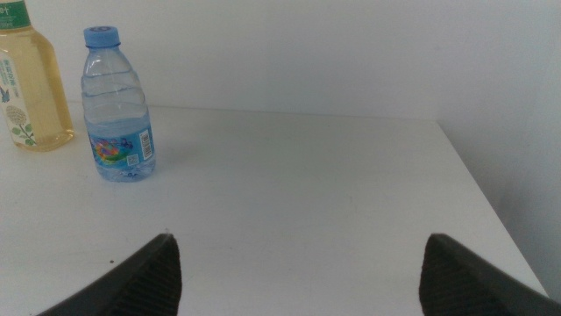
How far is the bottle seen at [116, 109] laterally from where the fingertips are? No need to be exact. That's 0.17 metres left.
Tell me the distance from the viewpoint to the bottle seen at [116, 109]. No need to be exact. 0.41 metres from the camera.
